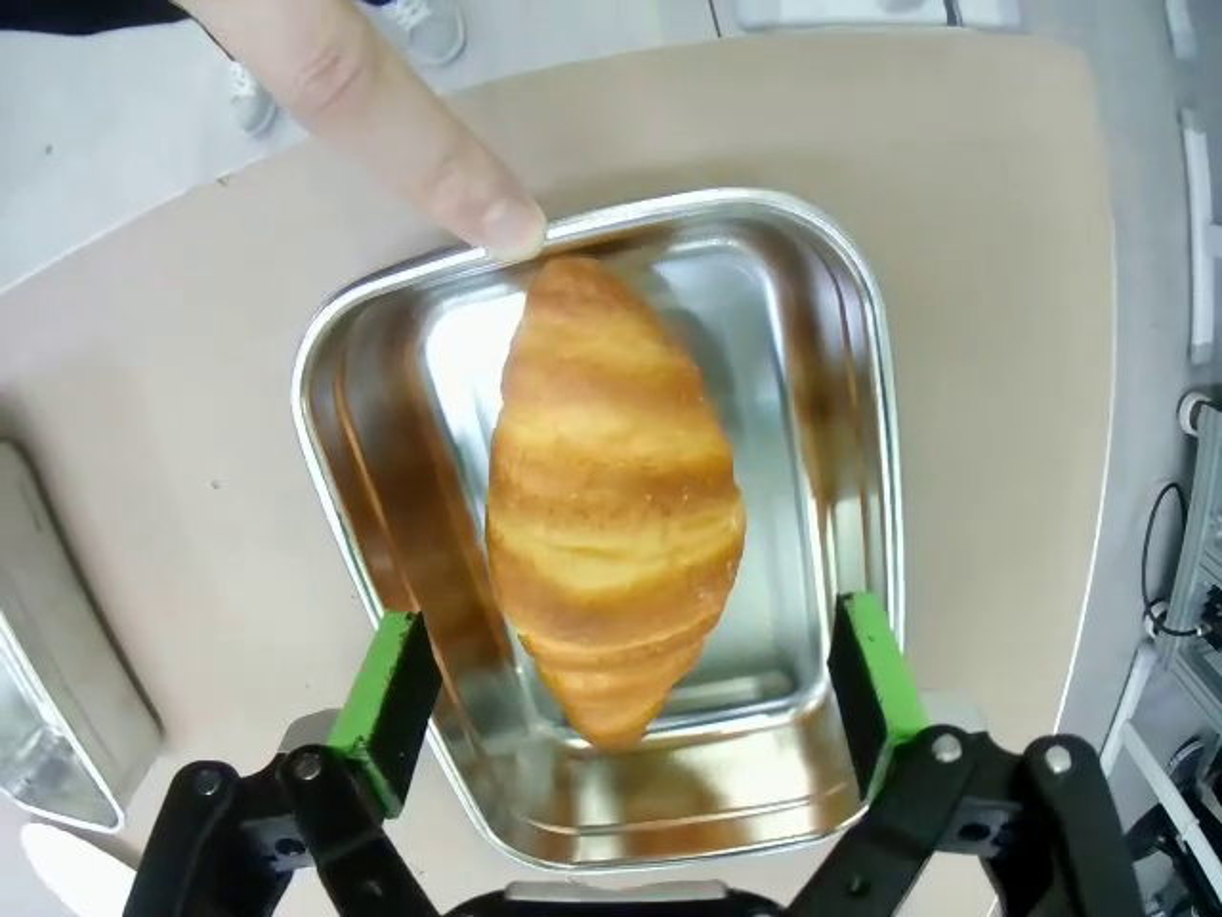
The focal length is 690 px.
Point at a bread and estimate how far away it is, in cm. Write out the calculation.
Location: (617, 516)
Opposite edges: (490, 495), (743, 511)
Span in pixels = sqrt((743 - 490)**2 + (511 - 495)**2) = 254 px
True span ~ 6.2 cm
Distance = focal length * true span / span in pixels = 690 * 6.2 / 254 = 16.8 cm
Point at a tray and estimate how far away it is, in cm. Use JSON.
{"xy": [770, 297], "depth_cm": 18.1}
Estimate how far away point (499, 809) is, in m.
0.199
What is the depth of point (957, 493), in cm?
20.2
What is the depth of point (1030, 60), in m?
0.150
